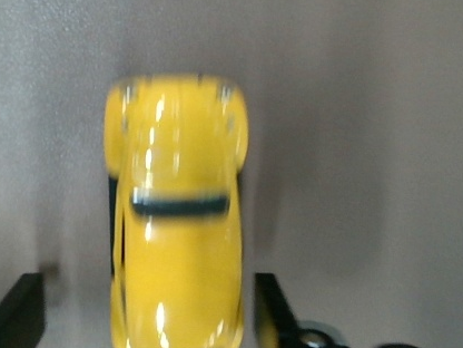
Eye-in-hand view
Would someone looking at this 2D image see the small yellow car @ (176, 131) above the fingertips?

Yes.

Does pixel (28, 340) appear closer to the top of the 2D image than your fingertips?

No.

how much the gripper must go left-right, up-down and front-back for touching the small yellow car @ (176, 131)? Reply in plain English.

In the end effector's own frame, reaching the small yellow car takes a move of 0.4 inches right, 2.5 inches up and 1.4 inches back.

